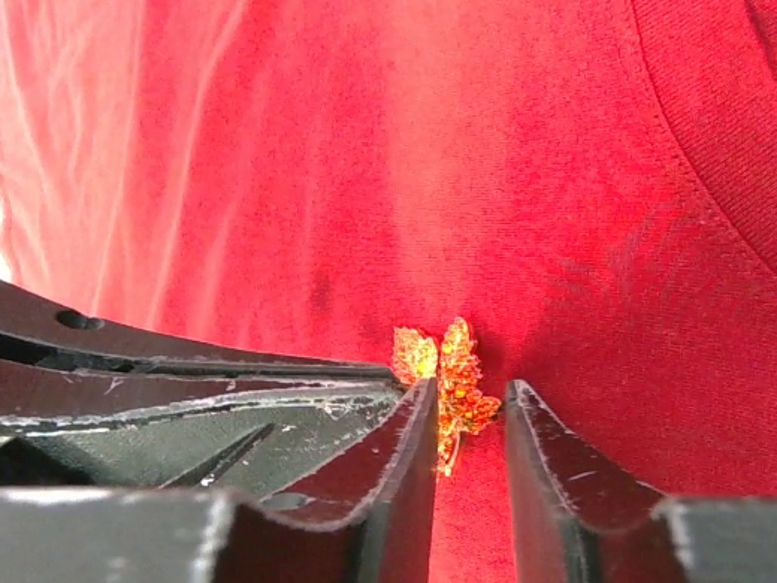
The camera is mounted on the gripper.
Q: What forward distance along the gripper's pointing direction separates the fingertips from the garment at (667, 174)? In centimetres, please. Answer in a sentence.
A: Along the tool axis, the garment at (667, 174) sits beyond the tool tip by 1.5 centimetres.
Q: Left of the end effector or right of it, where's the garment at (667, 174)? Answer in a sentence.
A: To grasp the garment at (667, 174), the jaws have to slide right.
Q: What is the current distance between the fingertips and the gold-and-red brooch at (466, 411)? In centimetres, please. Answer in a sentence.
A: The gold-and-red brooch at (466, 411) lies roughly 0.6 centimetres from the fingertips.
